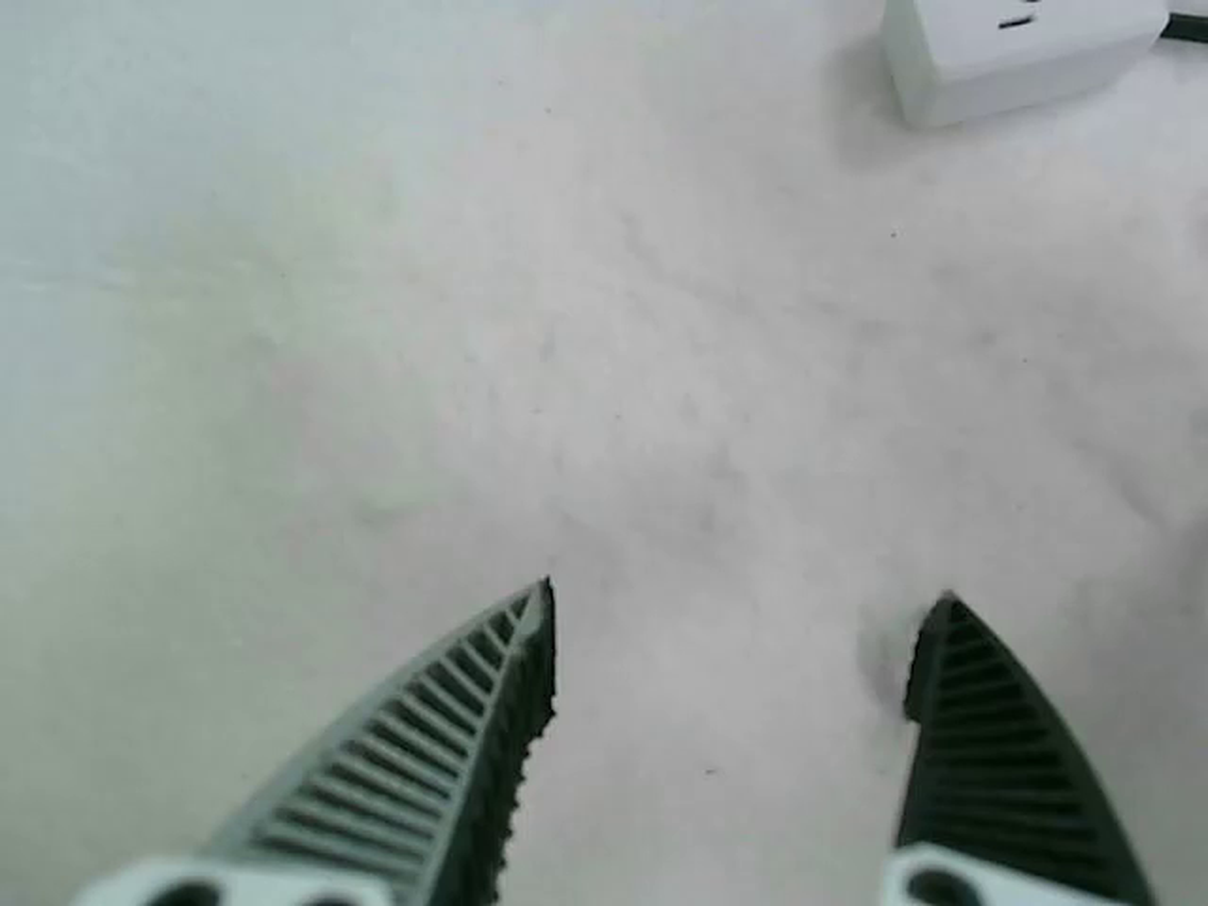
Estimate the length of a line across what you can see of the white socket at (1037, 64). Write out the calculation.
True size ≈ 4.9 cm
Edges: (888, 64), (1131, 64)
Size in the image = 1131 - 888 = 243 px
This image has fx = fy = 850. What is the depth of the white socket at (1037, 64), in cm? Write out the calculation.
Distance = focal length × true size / size in the image = 850 × 4.9 / 243 = 17.1 cm
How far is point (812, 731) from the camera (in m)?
0.17
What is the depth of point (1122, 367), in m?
0.17
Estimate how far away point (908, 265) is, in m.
0.18
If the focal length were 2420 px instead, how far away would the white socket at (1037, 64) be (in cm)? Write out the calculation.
Distance = focal length × true size / size in the image = 2420 × 4.9 / 243 = 48.8 cm
